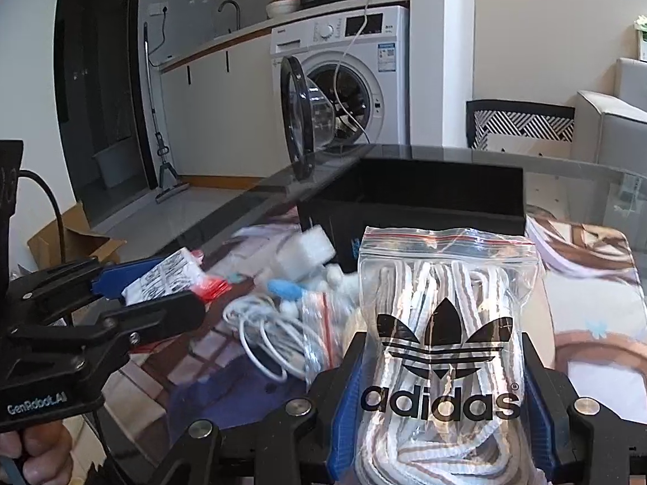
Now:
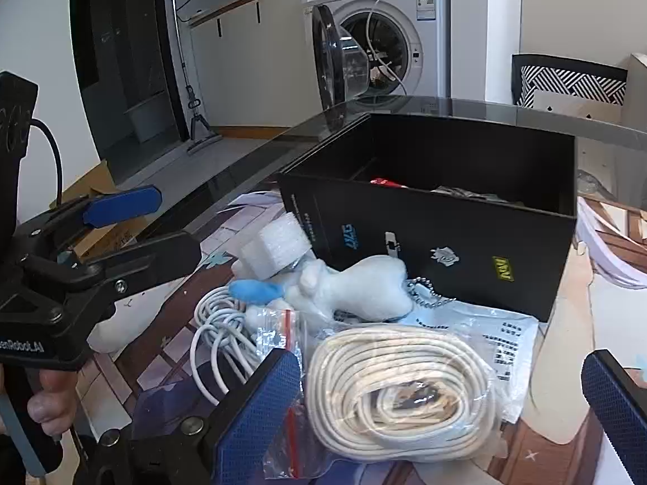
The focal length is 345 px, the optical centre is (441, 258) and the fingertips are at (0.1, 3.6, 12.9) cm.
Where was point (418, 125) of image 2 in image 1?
[401, 165]
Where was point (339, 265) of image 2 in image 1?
[348, 269]
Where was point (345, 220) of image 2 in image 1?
[353, 235]
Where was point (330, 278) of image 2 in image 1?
[347, 277]
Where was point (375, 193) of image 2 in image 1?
[377, 213]
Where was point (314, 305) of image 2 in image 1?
[337, 295]
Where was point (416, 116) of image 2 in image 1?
[399, 158]
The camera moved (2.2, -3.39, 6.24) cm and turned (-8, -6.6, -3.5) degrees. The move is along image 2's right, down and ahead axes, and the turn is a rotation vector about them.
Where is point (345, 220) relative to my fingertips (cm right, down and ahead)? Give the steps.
In image 1: (353, 235)
Lens distortion: small
Without the rotation = (353, 235) rotated by (8, 6.6, 3.5) degrees = (396, 183)
Disparity in x = 396 - 345 = 51 px
Pixels from centre = 396 - 441 = -45 px
Depth = (focal length * move right - pixels from centre * move ahead) / disparity = (345 * 2.2 - (-45) * 6.24) / 51 = (759 - (-280.8)) / 51 = 1039.8 / 51 = 20.4 cm
Right of the camera ~ -5.9 cm
Down from the camera ~ -2.3 cm
From the fingertips = (right, down, depth) - fingertips = (-5.9, -2.3, 20.4) - (0.1, 3.6, 12.9) = (-6.0, -5.9, 7.5) cm
Would the fingertips close on that exact spot? no
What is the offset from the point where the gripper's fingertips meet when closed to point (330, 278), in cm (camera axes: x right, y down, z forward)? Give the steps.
In image 1: (347, 277)
Lens distortion: small
Without the rotation = (347, 277) rotated by (8, 6.6, 3.5) degrees = (389, 224)
Disparity in x = 389 - 330 = 59 px
Pixels from centre = 389 - 441 = -52 px
Depth = (focal length * move right - pixels from centre * move ahead) / disparity = (345 * 2.2 - (-52) * 6.24) / 59 = (759 - (-324.48)) / 59 = 1083.48 / 59 = 18.4 cm
Right of the camera ~ -6.1 cm
Down from the camera ~ 1.1 cm
From the fingertips = (right, down, depth) - fingertips = (-6.1, 1.1, 18.4) - (0.1, 3.6, 12.9) = (-6.2, -2.5, 5.5) cm
Would the fingertips close on that exact spot? no
